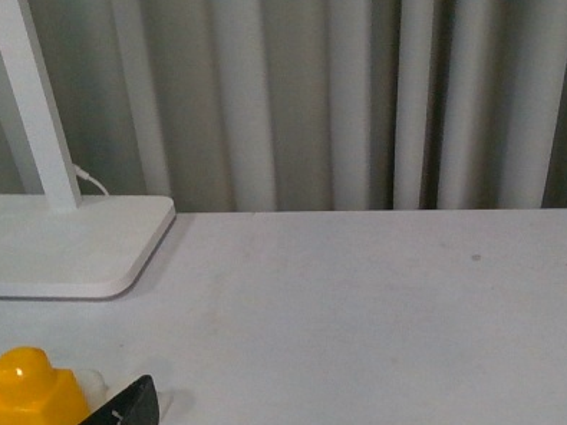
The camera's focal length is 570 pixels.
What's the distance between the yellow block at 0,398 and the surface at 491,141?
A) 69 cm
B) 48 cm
B

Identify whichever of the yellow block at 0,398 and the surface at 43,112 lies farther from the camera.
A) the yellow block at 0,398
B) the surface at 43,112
B

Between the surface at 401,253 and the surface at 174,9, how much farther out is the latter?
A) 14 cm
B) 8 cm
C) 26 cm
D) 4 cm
B

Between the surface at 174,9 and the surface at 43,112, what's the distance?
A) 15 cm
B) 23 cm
A

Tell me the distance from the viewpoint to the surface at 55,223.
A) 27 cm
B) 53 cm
B

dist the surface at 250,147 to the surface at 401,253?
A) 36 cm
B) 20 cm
B

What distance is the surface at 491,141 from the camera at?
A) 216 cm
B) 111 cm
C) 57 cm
C

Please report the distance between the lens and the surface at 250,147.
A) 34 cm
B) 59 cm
B

